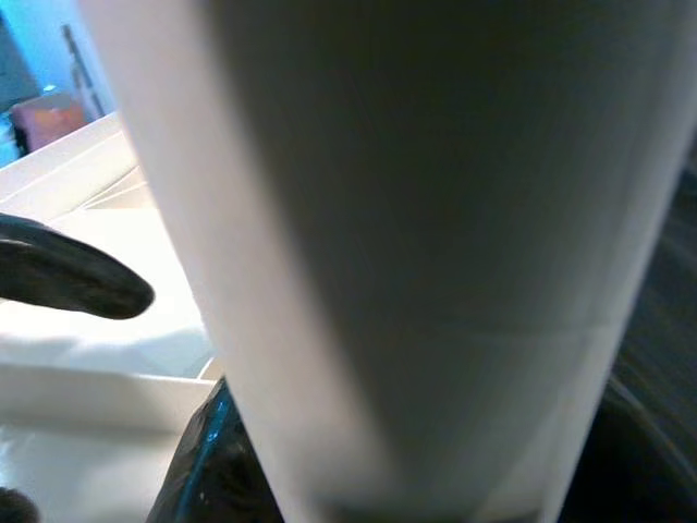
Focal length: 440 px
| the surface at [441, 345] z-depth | 5.5 centimetres |
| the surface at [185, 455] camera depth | 6.1 centimetres |
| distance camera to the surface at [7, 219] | 11.7 centimetres |
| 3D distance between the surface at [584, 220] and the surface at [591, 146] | 1.3 centimetres |
